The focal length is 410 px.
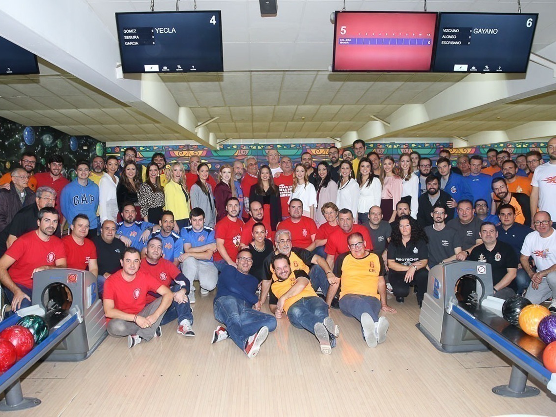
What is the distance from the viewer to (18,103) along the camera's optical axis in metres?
6.13

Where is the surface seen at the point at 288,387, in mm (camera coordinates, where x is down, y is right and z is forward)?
(930, 57, 2118)

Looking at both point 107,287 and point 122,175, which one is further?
point 122,175

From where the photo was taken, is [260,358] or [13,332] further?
[260,358]

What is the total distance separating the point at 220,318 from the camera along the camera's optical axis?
2809 mm

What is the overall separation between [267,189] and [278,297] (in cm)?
124

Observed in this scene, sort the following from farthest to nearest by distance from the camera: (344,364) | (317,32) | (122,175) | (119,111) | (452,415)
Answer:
(119,111) → (122,175) → (317,32) → (344,364) → (452,415)

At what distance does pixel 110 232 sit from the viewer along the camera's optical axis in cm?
320

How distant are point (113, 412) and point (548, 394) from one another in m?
2.14

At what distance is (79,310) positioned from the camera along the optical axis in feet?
8.04

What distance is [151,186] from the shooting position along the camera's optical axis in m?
3.99

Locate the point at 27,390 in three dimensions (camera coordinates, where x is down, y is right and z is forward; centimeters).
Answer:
(95, -130, 215)

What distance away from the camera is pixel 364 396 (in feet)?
6.64

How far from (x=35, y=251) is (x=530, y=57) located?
4250 mm

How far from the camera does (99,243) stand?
10.6 ft

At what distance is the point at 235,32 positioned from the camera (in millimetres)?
3305

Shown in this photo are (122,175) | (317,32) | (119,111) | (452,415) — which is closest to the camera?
(452,415)

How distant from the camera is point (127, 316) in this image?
2.59 meters

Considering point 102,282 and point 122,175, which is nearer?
point 102,282

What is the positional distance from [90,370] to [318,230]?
2068mm

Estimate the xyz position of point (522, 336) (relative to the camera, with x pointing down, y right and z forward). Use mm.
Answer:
(627, 1197, 1959)

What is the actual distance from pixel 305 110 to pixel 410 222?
415 centimetres

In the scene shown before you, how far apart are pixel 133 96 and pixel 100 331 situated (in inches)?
93.6
